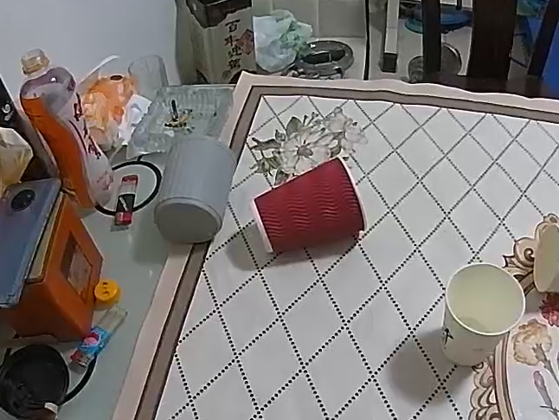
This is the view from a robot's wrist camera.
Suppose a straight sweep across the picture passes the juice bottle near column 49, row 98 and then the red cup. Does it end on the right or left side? Right
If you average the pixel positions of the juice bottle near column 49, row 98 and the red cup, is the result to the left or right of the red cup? Left
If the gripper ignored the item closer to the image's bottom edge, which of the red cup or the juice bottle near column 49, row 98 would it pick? The juice bottle
